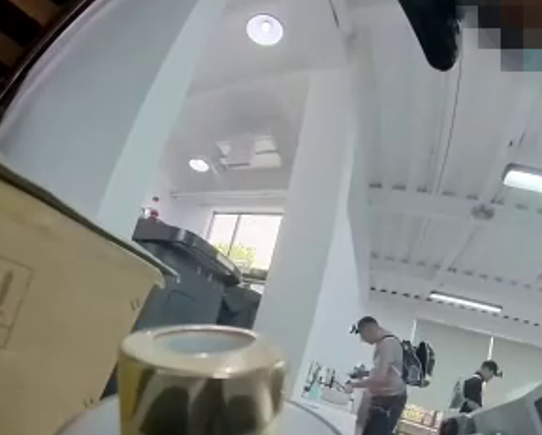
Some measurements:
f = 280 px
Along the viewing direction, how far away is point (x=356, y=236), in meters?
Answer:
3.772 m
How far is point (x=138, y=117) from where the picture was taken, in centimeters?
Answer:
56.8 cm
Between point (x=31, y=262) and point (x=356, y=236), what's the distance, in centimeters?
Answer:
383.0 cm
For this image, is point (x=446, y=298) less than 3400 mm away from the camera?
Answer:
No
